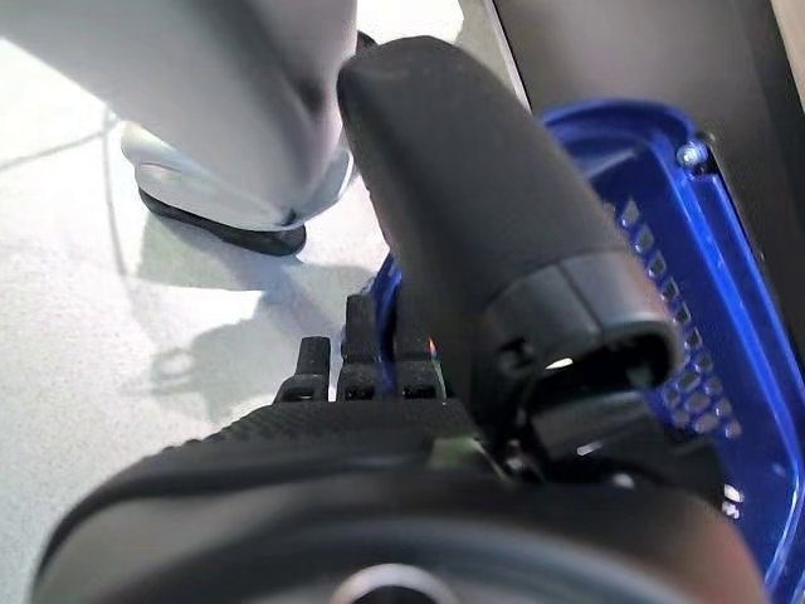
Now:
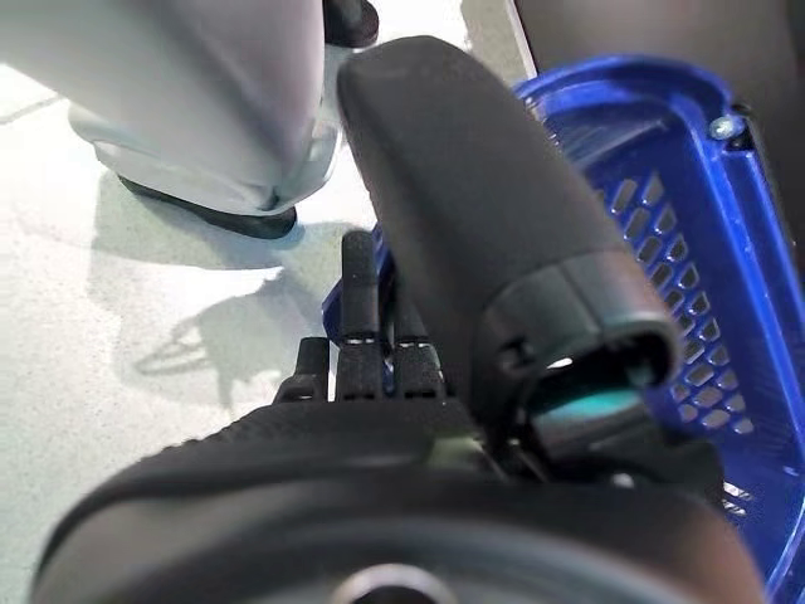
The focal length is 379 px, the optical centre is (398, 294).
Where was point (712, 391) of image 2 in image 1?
[700, 397]
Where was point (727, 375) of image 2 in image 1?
[713, 381]
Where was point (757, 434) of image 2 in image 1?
[746, 437]
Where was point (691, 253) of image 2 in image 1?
[669, 268]
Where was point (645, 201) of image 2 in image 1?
[624, 223]
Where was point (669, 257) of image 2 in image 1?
[650, 271]
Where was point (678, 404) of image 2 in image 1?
[671, 408]
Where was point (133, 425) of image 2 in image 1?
[149, 435]
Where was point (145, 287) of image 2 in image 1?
[162, 302]
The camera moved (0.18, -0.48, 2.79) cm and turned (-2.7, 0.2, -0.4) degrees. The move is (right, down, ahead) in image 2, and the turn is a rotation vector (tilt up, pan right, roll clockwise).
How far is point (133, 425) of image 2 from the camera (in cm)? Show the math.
In image 1: (149, 435)
Lens distortion: small
Corrected for the turn = (149, 435) rotated by (2.7, -0.2, 0.4) degrees = (150, 414)
Parallax in x = 150 - 133 = 17 px
Pixels from centre = 150 - 398 = -248 px
Depth = (focal length * move right - pixels from centre * move ahead) / parallax = (379 * 0.18 - (-248) * 2.79) / 17 = (68.22 - (-691.92)) / 17 = 760.14 / 17 = 44.7 cm
